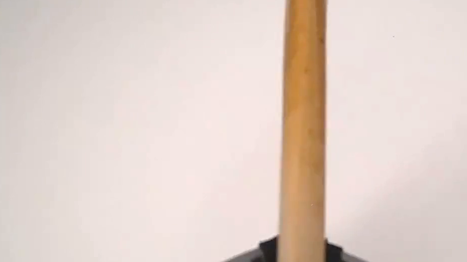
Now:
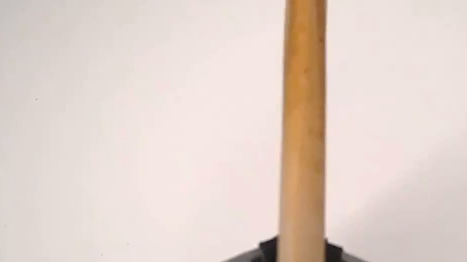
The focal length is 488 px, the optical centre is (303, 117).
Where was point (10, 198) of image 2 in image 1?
out of view
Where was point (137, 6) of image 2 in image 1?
[91, 51]
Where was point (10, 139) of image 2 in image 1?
out of view
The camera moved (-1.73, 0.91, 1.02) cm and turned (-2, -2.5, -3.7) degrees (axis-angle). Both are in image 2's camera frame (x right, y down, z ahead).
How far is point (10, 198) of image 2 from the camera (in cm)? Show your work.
Same point in image 1: out of view, so can't triangulate
Estimated depth: about 26.1 cm
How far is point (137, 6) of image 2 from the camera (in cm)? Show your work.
Same point in image 1: (91, 51)
Lens distortion: too large to triangulate
Estimated depth: about 34.7 cm
